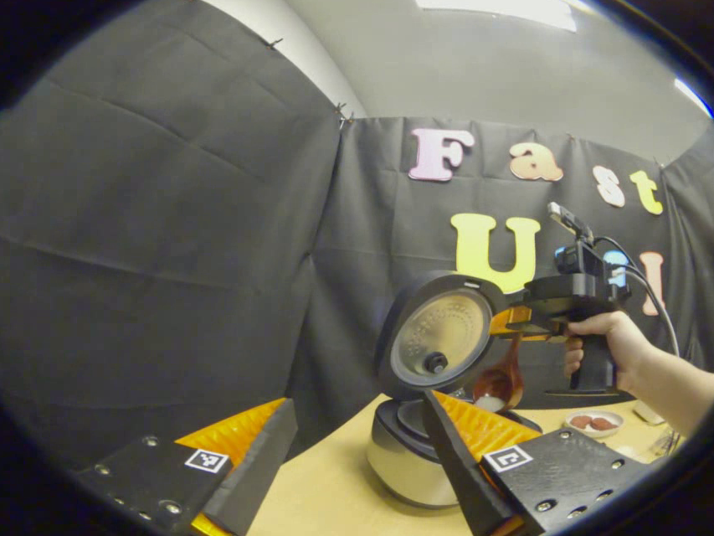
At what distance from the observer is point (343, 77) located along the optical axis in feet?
6.834

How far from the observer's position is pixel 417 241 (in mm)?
997

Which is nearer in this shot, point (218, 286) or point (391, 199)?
point (218, 286)

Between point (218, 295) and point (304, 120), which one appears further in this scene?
point (304, 120)

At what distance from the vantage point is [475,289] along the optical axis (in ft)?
1.395

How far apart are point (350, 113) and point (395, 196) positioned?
0.776 metres

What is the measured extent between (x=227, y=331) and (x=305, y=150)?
84.8 cm

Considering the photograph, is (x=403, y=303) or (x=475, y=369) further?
(x=475, y=369)

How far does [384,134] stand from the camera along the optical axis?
119.7cm

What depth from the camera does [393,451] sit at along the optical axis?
0.301m

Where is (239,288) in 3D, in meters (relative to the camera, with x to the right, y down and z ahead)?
(-0.332, 0.066, 0.703)

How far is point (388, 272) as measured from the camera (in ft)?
3.233

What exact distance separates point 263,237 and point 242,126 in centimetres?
43.7

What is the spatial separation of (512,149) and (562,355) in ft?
3.487

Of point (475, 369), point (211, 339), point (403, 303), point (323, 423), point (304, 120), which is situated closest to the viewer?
point (403, 303)

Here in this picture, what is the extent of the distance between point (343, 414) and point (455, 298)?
2.350ft

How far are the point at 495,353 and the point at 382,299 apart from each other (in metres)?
0.477

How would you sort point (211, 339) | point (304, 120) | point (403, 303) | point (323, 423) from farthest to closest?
point (304, 120) > point (323, 423) > point (211, 339) > point (403, 303)

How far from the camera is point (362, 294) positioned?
38.06 inches

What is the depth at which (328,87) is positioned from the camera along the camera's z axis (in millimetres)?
1845

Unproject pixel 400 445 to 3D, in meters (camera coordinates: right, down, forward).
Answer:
(0.060, 0.281, 0.292)

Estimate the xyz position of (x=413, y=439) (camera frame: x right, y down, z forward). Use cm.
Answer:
(7.7, 26.9, 29.3)

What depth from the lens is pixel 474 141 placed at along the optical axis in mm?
1077
